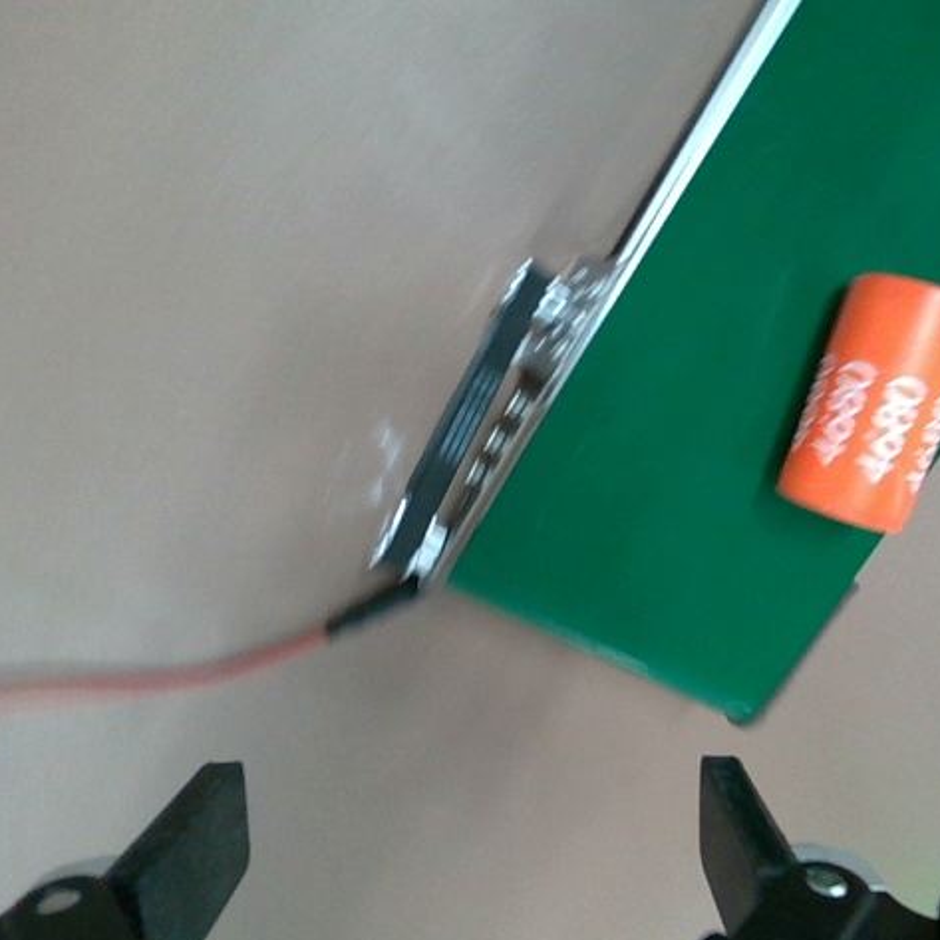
To center the orange cylinder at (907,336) on the tool axis, the gripper moves 14 cm to the right and 10 cm up.
The axial distance from the jaws to the orange cylinder is 10 cm.
